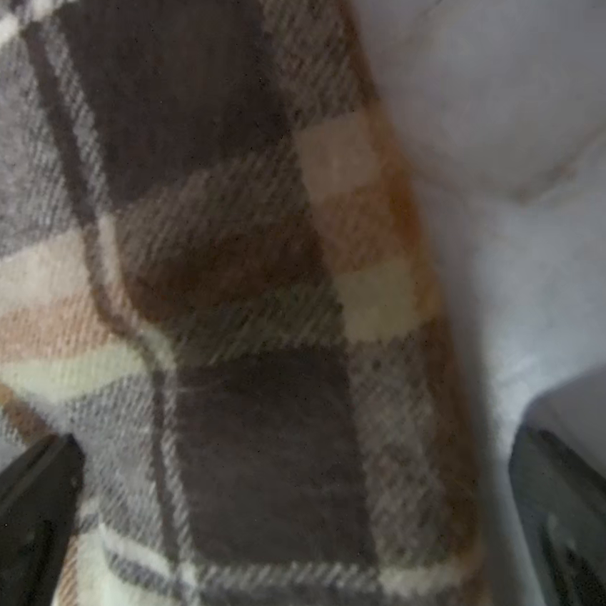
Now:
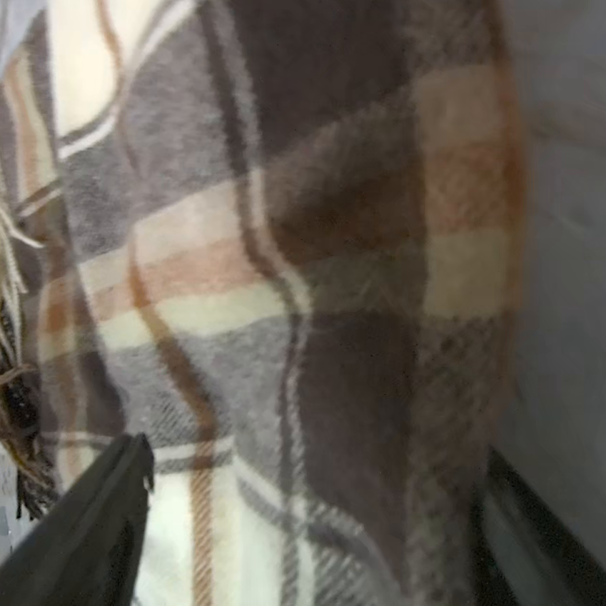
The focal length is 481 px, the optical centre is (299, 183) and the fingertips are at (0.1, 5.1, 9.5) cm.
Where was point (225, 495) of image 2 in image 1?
[93, 565]
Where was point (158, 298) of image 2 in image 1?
out of view
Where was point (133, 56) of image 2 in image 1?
out of view
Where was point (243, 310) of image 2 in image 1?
[97, 372]
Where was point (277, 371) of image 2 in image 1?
[143, 436]
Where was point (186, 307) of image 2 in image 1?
[30, 372]
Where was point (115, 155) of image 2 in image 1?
out of view
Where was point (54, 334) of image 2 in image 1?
out of view
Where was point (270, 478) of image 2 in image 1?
[152, 546]
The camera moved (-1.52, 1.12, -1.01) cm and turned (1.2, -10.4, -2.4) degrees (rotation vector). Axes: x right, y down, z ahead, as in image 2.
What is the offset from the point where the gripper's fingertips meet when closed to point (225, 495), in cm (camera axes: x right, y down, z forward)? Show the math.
Match in image 1: (93, 565)
Lens distortion: small
Corrected for the turn = (93, 565) rotated by (-1.2, 10.4, 2.4) degrees = (173, 551)
Parallax in y = 551 − 495 = 56 px
Pixels from centre = 551 − 183 = 368 px
Depth = (focal length × move down − pixels from centre × move ahead) ÷ parallax = (481 × 1.12 − 368 × (-1.01)) ÷ 56 = (538.72 − (-371.68)) ÷ 56 = 910.4 ÷ 56 = 16.3 cm
Right of the camera ≈ -2.5 cm
Down from the camera ≈ 9.9 cm
Offset = (right, down, depth) − fingertips = (-2.5, 9.9, 16.3) − (0.1, 5.1, 9.5) = (-2.6, 4.8, 6.8) cm
If I closed now, would that point be between the fingertips? no
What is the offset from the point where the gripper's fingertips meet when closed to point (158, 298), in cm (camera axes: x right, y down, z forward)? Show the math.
Match in image 1: out of view, so can't triangulate
Depth by eye ≈ 16.2 cm
Right of the camera ≈ -4.8 cm
Down from the camera ≈ 3.6 cm
Offset = (right, down, depth) − fingertips = (-4.8, 3.6, 16.2) − (0.1, 5.1, 9.5) = (-4.9, -1.5, 6.7) cm
If I closed now, would that point be between the fingertips? no
